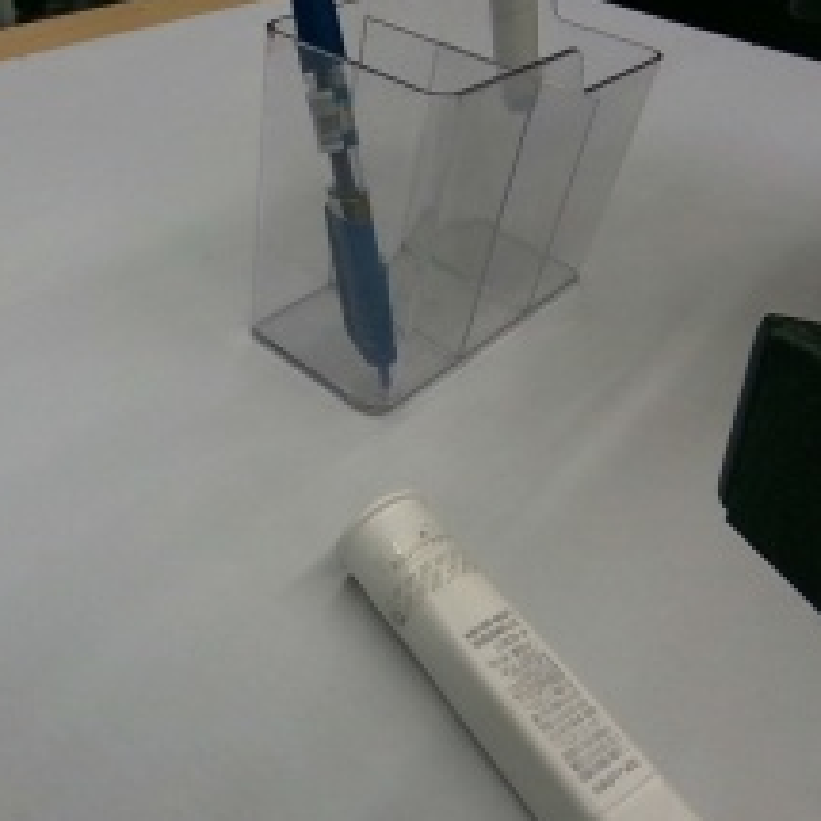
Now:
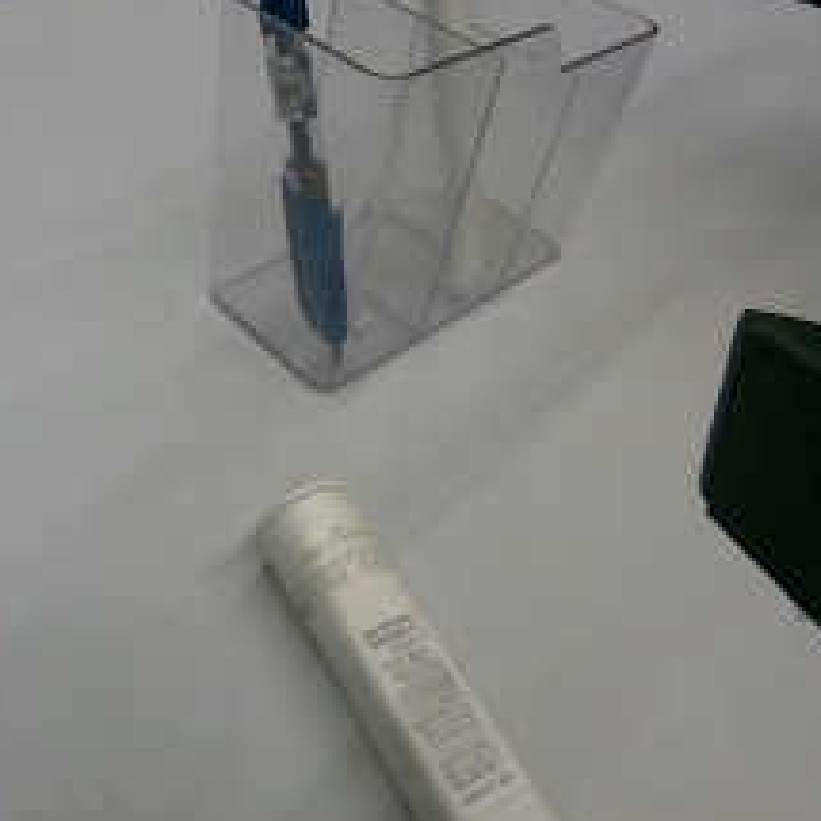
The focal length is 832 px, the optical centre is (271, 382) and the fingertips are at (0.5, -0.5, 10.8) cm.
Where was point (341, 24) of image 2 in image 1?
[369, 62]
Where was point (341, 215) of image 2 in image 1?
[382, 242]
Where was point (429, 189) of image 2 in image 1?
[465, 213]
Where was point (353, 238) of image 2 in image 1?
[394, 264]
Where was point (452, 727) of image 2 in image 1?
[569, 718]
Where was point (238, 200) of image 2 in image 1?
[276, 237]
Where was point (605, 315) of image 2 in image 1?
[629, 331]
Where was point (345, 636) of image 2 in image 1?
[445, 637]
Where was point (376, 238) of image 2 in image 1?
[412, 265]
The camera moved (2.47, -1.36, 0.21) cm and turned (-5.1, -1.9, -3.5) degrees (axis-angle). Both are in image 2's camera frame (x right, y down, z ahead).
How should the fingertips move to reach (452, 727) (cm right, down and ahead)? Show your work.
In image 1: (569, 718)
Lens distortion: small
With the camera's turn undone = (569, 718) rotated by (5.1, 1.9, 3.5) degrees = (572, 656)
Disparity in x = 572 − 452 = 120 px
Pixels from centre = 572 − 271 = 301 px
Depth = (focal length × move right − pixels from centre × move ahead) / disparity = (832 × 2.47 − 301 × 0.21) / 120 = (2055.04 − 63.21) / 120 = 1991.83 / 120 = 16.6 cm
Right of the camera = (x − centre x) × depth / focal length = (452 − 271) × 16.6 / 832 = 3.6 cm
Down from the camera = (y − centre y) × depth / focal length = (727 − 382) × 16.6 / 832 = 6.9 cm
Offset = (right, down, depth) − fingertips = (3.6, 6.9, 16.6) − (0.5, -0.5, 10.8) = (3.1, 7.4, 5.8) cm
Between the fingers? no
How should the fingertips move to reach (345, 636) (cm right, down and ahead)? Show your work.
In image 1: (445, 637)
Lens distortion: small
With the camera's turn undone = (445, 637) rotated by (5.1, 1.9, 3.5) degrees = (456, 570)
Disparity in x = 456 − 345 = 111 px
Pixels from centre = 456 − 271 = 185 px
Depth = (focal length × move right − pixels from centre × move ahead) / disparity = (832 × 2.47 − 185 × 0.21) / 111 = (2055.04 − 38.85) / 111 = 2016.19 / 111 = 18.2 cm
Right of the camera = (x − centre x) × depth / focal length = (345 − 271) × 18.2 / 832 = 1.6 cm
Down from the camera = (y − centre y) × depth / focal length = (636 − 382) × 18.2 / 832 = 5.6 cm
Offset = (right, down, depth) − fingertips = (1.6, 5.6, 18.2) − (0.5, -0.5, 10.8) = (1.1, 6.1, 7.4) cm
Between the fingers? no
